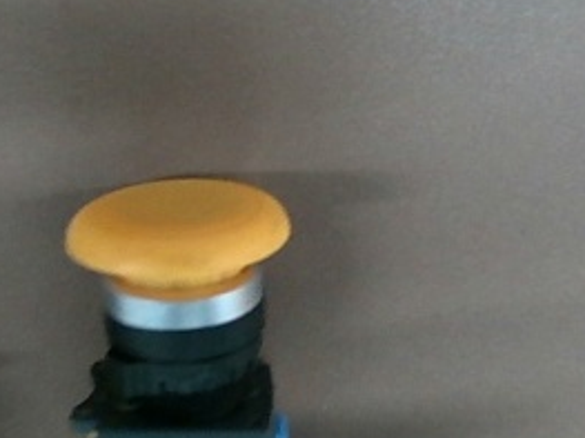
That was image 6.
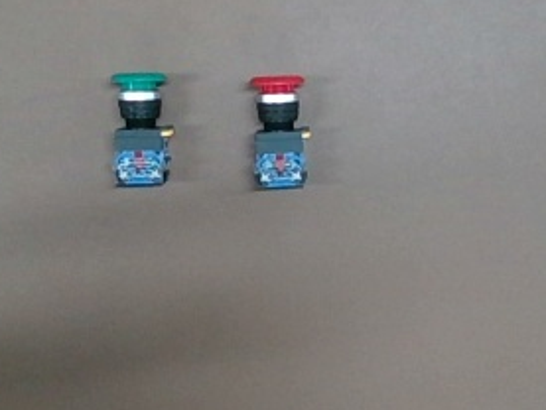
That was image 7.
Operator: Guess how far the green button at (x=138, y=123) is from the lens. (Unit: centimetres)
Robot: 53.6 cm
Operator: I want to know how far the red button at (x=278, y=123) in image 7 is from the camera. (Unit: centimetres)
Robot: 52.9 cm
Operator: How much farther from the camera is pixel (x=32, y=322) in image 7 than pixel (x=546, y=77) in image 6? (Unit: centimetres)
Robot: 41.1 cm
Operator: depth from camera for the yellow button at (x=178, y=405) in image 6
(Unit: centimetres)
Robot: 15.4 cm
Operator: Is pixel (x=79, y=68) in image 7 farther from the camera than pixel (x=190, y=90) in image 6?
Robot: yes
